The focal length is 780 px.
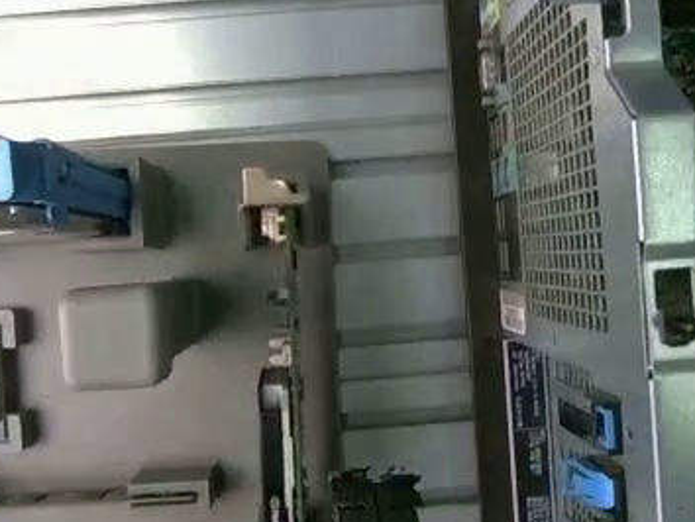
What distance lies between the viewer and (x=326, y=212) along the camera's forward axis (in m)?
0.361

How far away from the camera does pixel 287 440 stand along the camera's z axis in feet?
0.931

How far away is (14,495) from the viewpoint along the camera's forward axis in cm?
35.3

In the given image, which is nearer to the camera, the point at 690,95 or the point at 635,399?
the point at 635,399

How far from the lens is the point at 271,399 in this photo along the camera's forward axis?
286mm

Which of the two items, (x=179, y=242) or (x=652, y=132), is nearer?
(x=652, y=132)

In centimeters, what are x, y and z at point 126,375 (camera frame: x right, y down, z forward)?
(-6.3, 3.3, 21.8)

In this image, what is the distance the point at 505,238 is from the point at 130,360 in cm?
17.7

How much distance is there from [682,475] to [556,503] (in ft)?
0.523

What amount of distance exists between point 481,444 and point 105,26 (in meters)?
0.262

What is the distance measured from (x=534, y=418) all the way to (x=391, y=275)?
9.2cm

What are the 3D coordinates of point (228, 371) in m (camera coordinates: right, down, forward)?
(-0.056, 0.052, 0.361)

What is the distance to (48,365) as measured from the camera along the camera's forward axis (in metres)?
0.356

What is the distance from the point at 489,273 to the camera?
1.149 ft

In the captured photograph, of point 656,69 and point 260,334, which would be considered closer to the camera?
point 656,69

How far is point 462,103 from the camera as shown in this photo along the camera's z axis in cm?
35.0

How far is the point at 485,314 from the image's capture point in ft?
1.153
